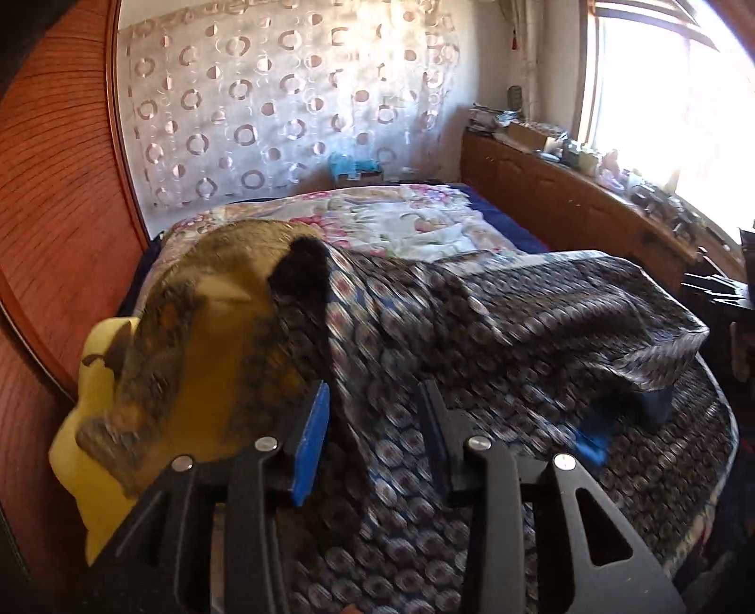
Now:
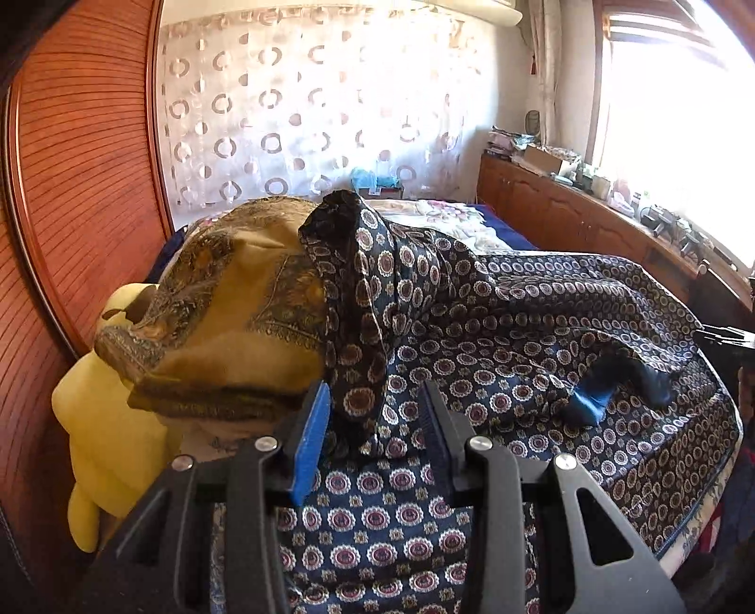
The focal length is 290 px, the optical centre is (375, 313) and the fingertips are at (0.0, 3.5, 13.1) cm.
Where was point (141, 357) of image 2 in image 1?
[124, 461]
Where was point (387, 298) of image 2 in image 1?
[374, 380]
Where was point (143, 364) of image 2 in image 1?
[127, 468]
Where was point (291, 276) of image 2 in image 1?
[263, 355]
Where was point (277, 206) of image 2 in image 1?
[243, 236]
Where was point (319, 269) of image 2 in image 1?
[293, 348]
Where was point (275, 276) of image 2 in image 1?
[246, 351]
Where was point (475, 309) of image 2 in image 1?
[472, 354]
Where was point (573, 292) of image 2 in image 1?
[574, 318]
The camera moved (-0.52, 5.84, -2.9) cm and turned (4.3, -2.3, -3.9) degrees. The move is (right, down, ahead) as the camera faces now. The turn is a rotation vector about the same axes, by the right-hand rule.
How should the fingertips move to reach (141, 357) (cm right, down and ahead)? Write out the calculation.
Match in image 1: (124, 461)
Lens distortion: too large to triangulate
Depth ~ 14.2 cm
Right of the camera ~ -15.2 cm
Down from the camera ~ 2.9 cm
From the fingertips = (right, down, depth) - fingertips = (-15.2, 2.9, 14.2) - (0.0, 3.5, 13.1) = (-15.2, -0.6, 1.1) cm
Between the fingers? no
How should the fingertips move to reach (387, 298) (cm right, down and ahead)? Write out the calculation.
Match in image 1: (374, 380)
Lens distortion: small
With the camera's turn undone = (374, 380) rotated by (-4.3, 2.3, 3.9) degrees = (380, 404)
Shift in y = 404 - 298 = 106 px
Pixels from centre = 404 - 313 = 91 px
Depth = (focal length * move down - pixels from centre * move ahead) / shift = (290 * 5.84 - 91 * (-2.9)) / 106 = (1693.6 - (-263.9)) / 106 = 1957.5 / 106 = 18.5 cm
Right of the camera = (x - centre x) * depth / focal length = (387 - 375) * 18.5 / 290 = 0.8 cm
Down from the camera = (y - centre y) * depth / focal length = (298 - 313) * 18.5 / 290 = -1.0 cm
From the fingertips = (right, down, depth) - fingertips = (0.8, -1.0, 18.5) - (0.0, 3.5, 13.1) = (0.8, -4.5, 5.4) cm
Between the fingers? no
